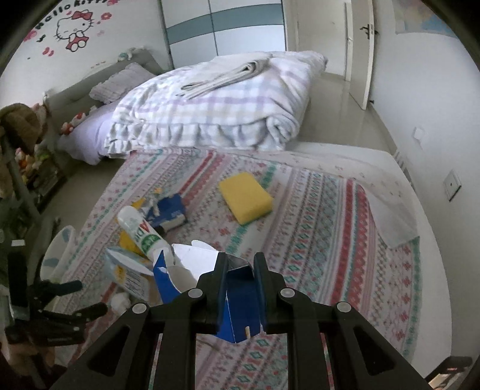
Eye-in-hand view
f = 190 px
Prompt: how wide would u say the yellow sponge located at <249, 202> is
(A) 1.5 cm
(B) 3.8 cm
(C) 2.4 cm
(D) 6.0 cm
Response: D

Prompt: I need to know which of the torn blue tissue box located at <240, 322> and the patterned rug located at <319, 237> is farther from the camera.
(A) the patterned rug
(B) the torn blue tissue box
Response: A

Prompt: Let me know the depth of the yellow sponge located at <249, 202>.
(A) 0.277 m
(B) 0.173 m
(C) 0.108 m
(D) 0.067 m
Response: A

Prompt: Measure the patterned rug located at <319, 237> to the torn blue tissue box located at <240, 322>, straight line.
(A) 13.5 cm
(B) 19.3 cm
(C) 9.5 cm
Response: B

